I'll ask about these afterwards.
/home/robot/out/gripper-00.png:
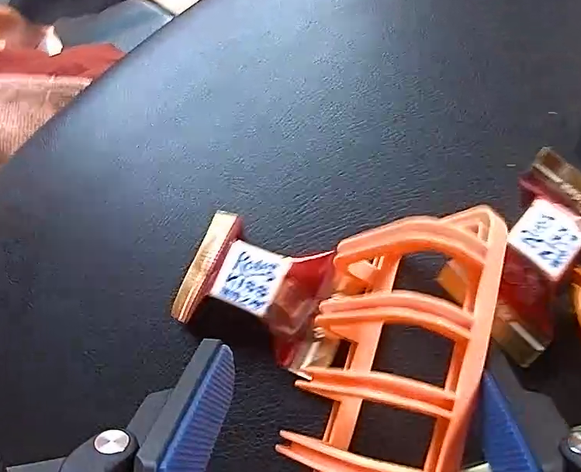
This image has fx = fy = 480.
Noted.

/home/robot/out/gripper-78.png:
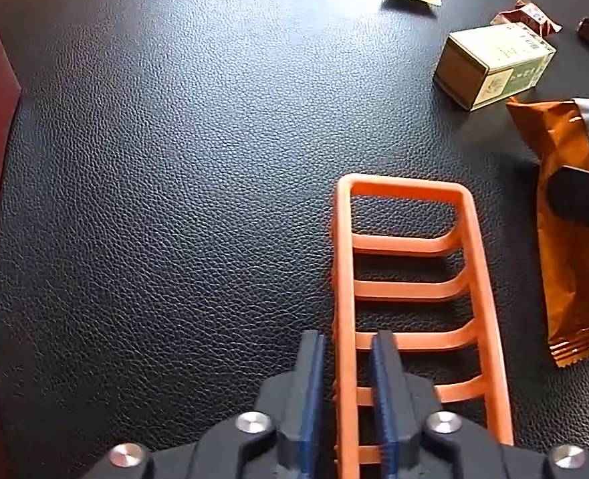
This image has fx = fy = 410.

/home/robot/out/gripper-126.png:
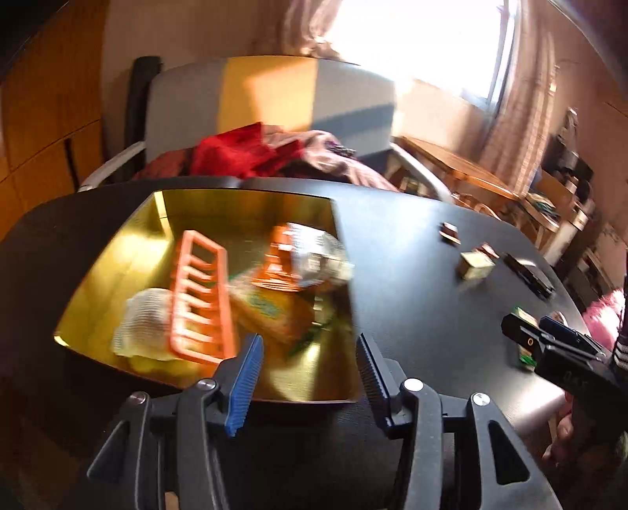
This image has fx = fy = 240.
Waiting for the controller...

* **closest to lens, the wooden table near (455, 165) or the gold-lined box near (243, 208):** The gold-lined box.
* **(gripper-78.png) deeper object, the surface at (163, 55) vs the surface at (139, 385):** The surface at (163, 55).
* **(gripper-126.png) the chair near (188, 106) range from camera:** 744 millimetres.
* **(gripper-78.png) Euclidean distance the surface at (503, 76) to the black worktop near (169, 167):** 167 millimetres.
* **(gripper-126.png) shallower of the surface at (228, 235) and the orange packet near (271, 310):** The orange packet near (271, 310).
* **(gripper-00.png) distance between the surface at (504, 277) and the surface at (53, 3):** 726 millimetres.
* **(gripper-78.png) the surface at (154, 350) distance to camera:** 127 millimetres.
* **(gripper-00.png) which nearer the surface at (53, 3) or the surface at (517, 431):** The surface at (517, 431).
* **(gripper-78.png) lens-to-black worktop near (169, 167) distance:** 162 millimetres.
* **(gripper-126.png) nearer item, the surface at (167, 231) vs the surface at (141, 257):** The surface at (141, 257).
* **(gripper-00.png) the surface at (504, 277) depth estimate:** 124 millimetres.
